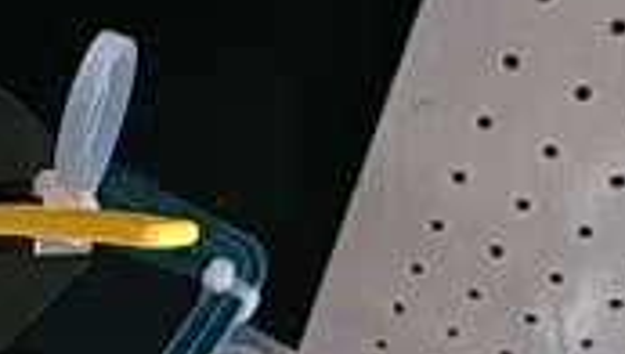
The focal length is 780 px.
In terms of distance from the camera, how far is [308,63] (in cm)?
37.5

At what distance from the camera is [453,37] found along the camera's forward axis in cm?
29.4

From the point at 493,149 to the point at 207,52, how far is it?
155 millimetres

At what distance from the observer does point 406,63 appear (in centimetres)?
30.7

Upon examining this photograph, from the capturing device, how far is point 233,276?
21.9cm

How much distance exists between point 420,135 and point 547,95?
0.183 feet

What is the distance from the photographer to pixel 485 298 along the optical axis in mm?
357

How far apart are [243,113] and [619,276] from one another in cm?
20.0

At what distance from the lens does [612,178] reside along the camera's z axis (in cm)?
30.2

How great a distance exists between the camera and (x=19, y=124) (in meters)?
0.145

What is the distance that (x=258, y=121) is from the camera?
15.94 inches

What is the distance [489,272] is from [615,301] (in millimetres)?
58

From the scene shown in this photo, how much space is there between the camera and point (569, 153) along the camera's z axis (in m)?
0.300

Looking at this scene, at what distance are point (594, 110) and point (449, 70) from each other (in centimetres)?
5.7

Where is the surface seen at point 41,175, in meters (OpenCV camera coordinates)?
(-0.049, 0.000, 0.149)

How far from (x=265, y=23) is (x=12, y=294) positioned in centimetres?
25.0

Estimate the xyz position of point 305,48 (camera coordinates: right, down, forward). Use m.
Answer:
(-0.002, -0.060, 0.372)

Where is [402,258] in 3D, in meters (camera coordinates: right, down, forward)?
(0.043, 0.038, 0.362)
